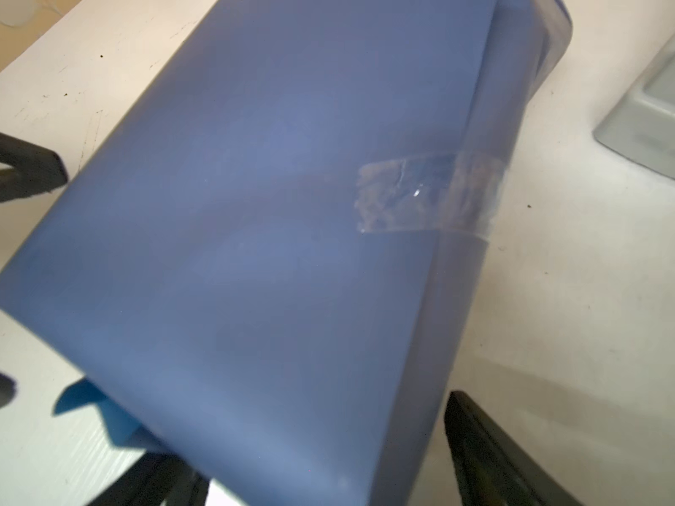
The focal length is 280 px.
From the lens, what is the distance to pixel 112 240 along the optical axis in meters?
0.089

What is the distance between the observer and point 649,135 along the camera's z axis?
0.412ft

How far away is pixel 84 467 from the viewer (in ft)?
0.448

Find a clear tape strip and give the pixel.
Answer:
(428, 193)

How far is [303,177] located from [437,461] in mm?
109

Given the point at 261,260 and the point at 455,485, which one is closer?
the point at 261,260

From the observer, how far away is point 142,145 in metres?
0.110

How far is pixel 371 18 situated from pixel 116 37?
43.4 cm

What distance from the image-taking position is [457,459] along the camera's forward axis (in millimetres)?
90

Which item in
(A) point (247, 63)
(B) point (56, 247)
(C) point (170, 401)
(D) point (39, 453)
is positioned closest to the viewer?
(C) point (170, 401)

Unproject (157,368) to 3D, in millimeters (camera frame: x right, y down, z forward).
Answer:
(-46, 27, 71)

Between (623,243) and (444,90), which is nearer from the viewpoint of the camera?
(444,90)

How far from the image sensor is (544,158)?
149mm

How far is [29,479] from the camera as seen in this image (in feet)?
0.462

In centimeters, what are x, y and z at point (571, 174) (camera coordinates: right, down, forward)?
(11.6, -3.6, 14.3)

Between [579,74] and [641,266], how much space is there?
0.368 ft

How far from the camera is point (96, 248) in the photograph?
0.090m

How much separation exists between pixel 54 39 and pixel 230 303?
62.8 centimetres
